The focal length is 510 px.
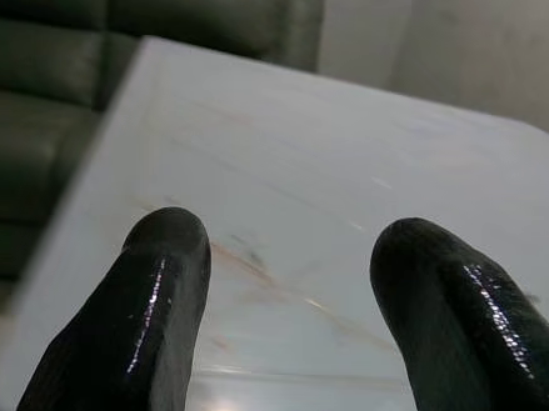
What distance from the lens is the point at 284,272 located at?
30.1 cm

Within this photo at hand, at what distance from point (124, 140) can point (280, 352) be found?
0.26 meters

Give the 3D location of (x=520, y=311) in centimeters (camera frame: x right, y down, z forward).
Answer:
(3.3, 1.4, 6.9)

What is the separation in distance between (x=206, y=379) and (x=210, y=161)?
0.795ft

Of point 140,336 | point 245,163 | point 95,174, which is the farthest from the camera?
point 245,163

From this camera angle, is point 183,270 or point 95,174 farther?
point 95,174

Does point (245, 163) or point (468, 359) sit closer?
point (468, 359)

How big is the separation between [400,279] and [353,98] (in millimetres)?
747

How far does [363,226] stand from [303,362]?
166mm

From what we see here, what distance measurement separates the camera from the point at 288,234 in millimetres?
344

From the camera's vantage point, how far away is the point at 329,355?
246mm

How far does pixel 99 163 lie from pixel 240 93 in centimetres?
34.2

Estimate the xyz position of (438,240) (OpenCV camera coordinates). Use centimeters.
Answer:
(2.9, 0.6, 8.9)

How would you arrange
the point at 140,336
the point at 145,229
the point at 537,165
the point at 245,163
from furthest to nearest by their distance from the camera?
the point at 537,165 → the point at 245,163 → the point at 145,229 → the point at 140,336

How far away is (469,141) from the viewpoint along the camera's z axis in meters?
0.75

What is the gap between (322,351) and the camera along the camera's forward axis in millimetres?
247

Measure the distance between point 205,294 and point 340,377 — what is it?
0.15 metres

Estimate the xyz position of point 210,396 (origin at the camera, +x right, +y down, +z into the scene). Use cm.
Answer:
(-2.6, 7.8, 20.6)

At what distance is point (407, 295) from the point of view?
0.299 ft

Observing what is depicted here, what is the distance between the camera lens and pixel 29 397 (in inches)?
2.34

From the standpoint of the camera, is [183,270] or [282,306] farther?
[282,306]

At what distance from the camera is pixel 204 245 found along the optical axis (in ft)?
0.32

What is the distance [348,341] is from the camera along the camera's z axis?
259 millimetres
